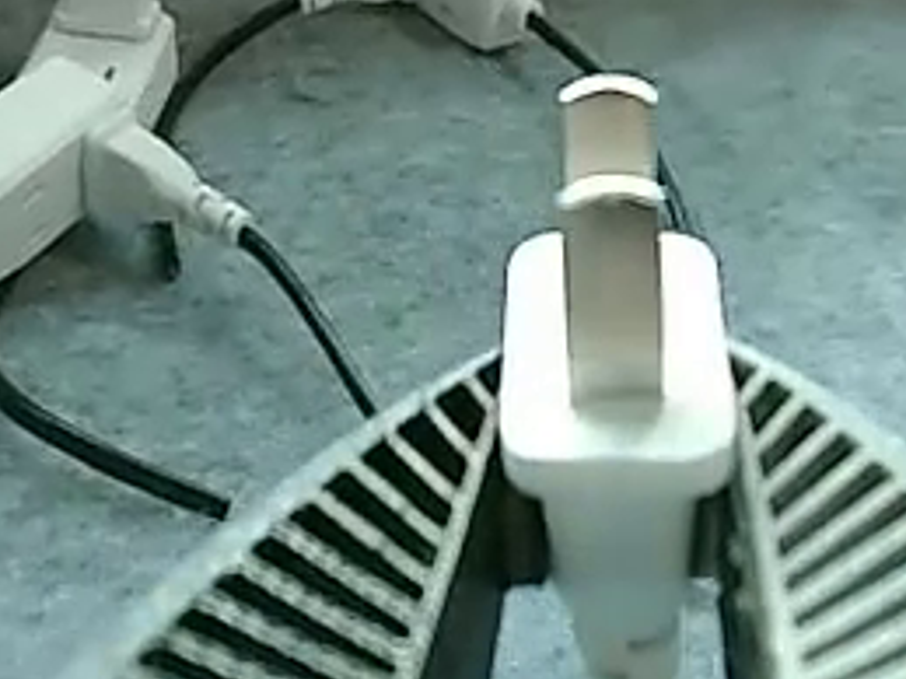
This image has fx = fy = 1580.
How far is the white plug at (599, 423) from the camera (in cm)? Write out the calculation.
Real size ≈ 1.7 cm
Endpoints: (501, 423), (732, 423)
Apparent size = 732 - 501 = 231 px
Depth = focal length · real size / apparent size = 1580 · 1.7 / 231 = 11.6 cm
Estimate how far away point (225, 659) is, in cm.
9.0
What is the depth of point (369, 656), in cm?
9.3
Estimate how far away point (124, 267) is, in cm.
34.2
